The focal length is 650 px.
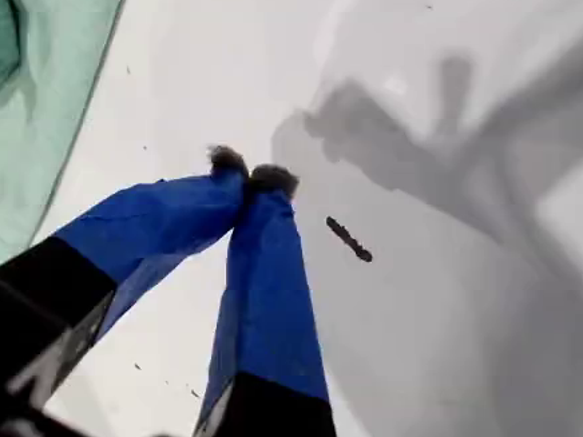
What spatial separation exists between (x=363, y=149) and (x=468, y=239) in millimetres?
36

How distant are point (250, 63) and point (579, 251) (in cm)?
10.5

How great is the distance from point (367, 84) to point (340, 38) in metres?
0.014

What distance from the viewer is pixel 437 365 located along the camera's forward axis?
17.6 cm

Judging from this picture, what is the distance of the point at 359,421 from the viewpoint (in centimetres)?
19.9

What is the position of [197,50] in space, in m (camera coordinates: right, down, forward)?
(-0.031, -0.054, 0.213)

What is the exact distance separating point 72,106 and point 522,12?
0.598 ft

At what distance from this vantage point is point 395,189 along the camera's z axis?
173 mm

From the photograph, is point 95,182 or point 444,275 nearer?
point 444,275

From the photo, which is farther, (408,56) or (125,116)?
(125,116)

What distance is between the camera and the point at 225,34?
0.667 feet

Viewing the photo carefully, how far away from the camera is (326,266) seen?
0.637ft

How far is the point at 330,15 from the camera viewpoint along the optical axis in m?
0.176

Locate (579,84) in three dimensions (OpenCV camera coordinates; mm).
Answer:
(57, -27, 139)

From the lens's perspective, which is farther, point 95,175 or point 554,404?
point 95,175

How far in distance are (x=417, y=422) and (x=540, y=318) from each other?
0.050m

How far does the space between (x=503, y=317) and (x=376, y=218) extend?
0.041 metres

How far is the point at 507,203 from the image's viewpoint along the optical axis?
6.07 inches

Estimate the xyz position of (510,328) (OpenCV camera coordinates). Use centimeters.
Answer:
(5.2, 2.6, 16.0)

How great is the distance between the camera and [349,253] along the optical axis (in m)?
0.188

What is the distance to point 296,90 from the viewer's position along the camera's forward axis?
0.617ft
